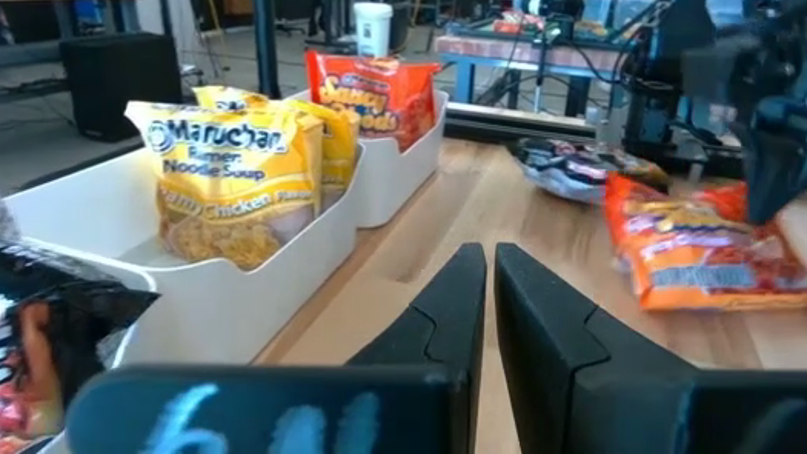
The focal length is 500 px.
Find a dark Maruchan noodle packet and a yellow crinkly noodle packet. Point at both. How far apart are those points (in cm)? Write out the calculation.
Dark Maruchan noodle packet: at (563, 166), depth ≈ 46.6 cm
Yellow crinkly noodle packet: at (239, 156), depth ≈ 31.4 cm
Offset in the image plane ≈ 23.9 cm
Depth offset = 46.6 - 31.4 = 15.2 cm
Distance = √(offset in the image plane² + depth offset²) = √(23.9² + 15.2²) = 28.3 cm
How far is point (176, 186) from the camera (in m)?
0.324
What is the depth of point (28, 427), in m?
0.167
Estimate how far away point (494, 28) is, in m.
1.728
